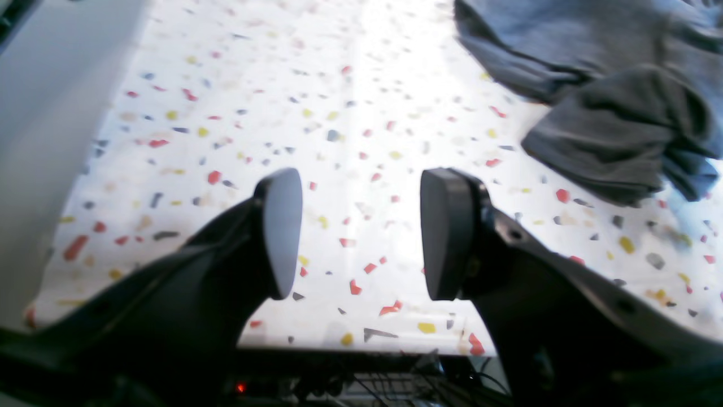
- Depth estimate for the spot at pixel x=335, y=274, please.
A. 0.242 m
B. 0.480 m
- A.
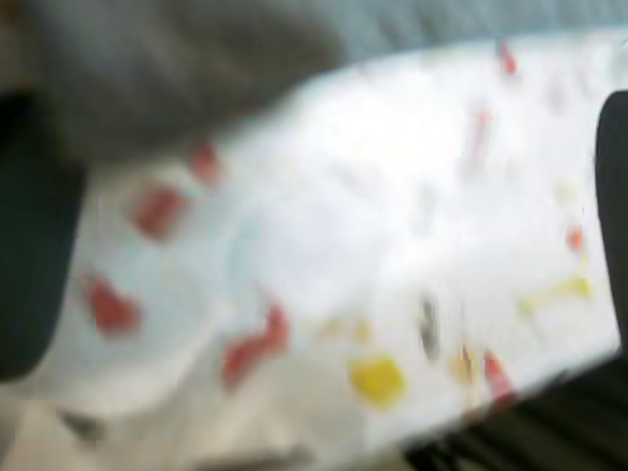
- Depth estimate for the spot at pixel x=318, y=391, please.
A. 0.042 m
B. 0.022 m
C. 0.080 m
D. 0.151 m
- D.
